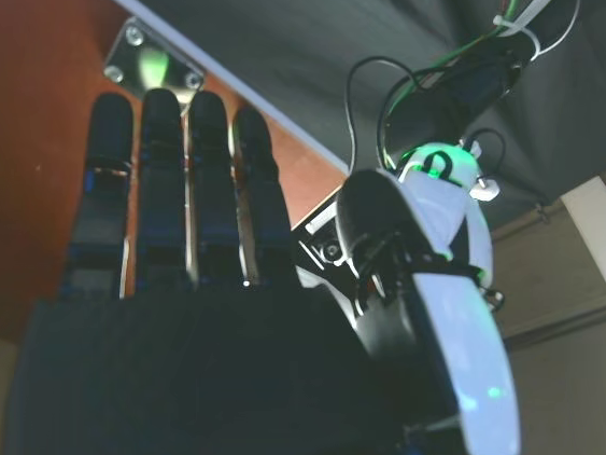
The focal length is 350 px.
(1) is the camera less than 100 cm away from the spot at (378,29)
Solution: Yes.
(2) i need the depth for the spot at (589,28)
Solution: 55.2 cm.
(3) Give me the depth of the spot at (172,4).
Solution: 52.9 cm.
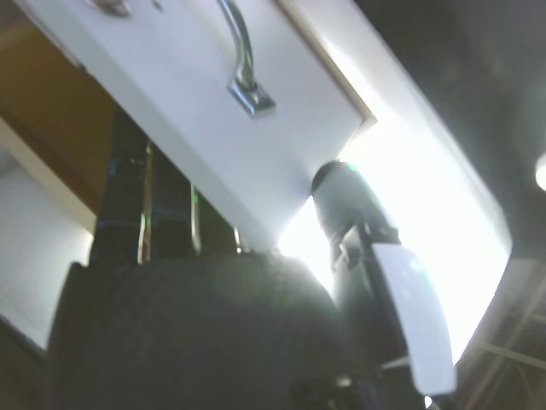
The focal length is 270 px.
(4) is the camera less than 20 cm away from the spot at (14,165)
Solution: No.
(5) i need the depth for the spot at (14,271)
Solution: 34.1 cm.
